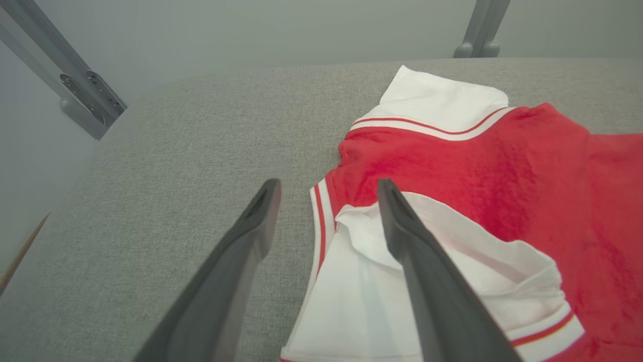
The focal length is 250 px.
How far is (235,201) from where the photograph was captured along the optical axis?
21.0 cm

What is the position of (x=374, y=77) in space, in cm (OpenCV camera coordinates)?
(6.8, -11.9, 30.6)

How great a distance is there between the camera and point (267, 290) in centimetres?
16.8

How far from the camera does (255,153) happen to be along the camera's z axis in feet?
0.789

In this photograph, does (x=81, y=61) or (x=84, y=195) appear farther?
(x=81, y=61)

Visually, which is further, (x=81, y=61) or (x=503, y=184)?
(x=81, y=61)

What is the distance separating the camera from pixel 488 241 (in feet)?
0.431

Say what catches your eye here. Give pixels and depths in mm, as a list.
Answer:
- white sleeve (499, 273): 128 mm

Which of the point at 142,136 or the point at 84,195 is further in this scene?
the point at 142,136

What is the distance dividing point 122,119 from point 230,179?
22.5 centimetres

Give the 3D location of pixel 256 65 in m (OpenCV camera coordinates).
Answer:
(-0.165, -0.279, 0.632)

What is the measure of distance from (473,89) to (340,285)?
24.1 cm

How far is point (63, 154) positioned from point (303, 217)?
68.1cm

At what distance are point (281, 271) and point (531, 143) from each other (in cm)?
20.6

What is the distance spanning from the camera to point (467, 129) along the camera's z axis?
22.2cm

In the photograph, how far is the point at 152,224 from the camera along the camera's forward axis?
8.16 inches

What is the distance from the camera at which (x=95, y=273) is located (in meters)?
0.190

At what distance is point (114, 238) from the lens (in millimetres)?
205
